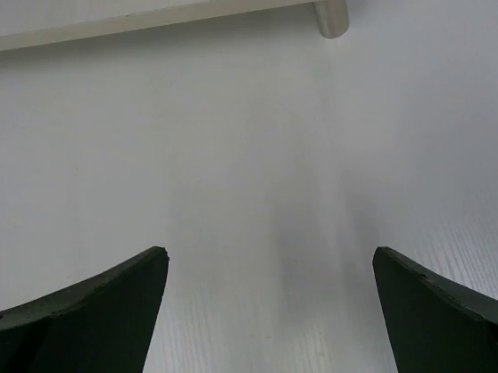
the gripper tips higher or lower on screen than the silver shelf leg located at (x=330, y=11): lower
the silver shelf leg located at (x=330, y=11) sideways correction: right: 4.1 centimetres
